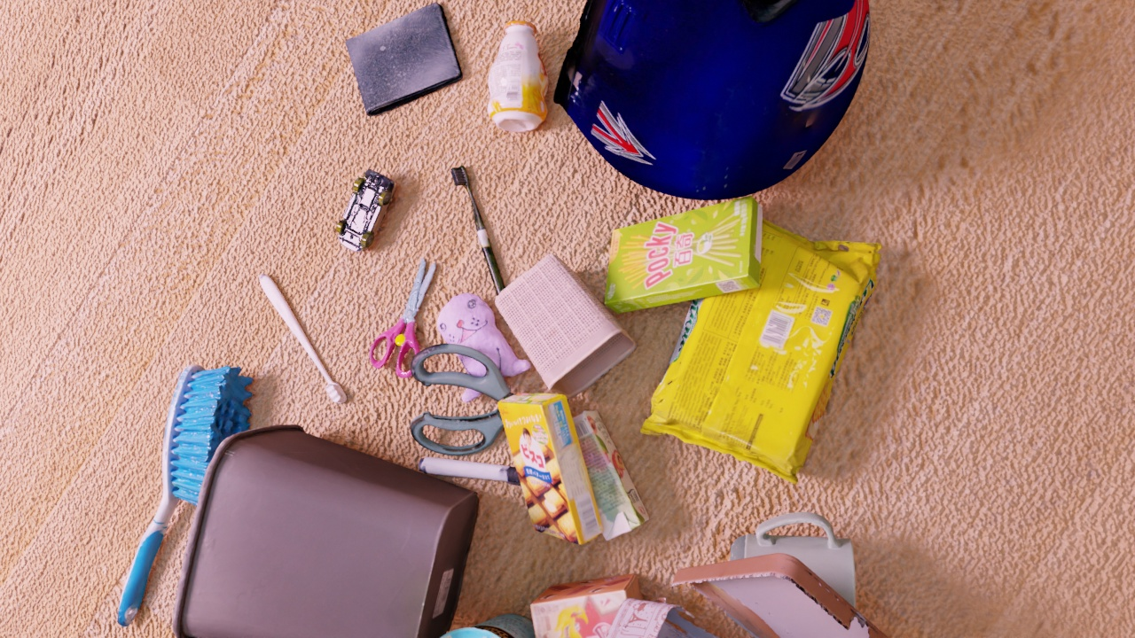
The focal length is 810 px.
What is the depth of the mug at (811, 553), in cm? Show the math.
Edges: (731, 546), (855, 592)
Actual size across the view ≈ 12.0 cm
Apparent size = √((855 - 731)² + (592 - 546)²) = 132 px
Depth = focal length · actual size / apparent size = 810 · 12.0 / 132 = 73.6 cm
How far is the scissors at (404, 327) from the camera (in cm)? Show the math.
Edges: (435, 263), (397, 375)
Actual size across the view ≈ 12.9 cm
Apparent size = √((435 - 397)² + (375 - 263)²) = 118 px
Depth = focal length · actual size / apparent size = 810 · 12.9 / 118 = 88.6 cm
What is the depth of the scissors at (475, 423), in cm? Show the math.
Edges: (460, 344), (460, 455)
Actual size across the view ≈ 11.3 cm
Apparent size = 455 - 344 = 111 px
Depth = focal length · actual size / apparent size = 810 · 11.3 / 111 = 82.5 cm
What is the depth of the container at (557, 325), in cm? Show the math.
Edges: (520, 275), (601, 376)
Actual size across the view ≈ 12.9 cm
Apparent size = √((601 - 520)² + (376 - 275)²) = 129 px
Depth = focal length · actual size / apparent size = 810 · 12.9 / 129 = 81.0 cm
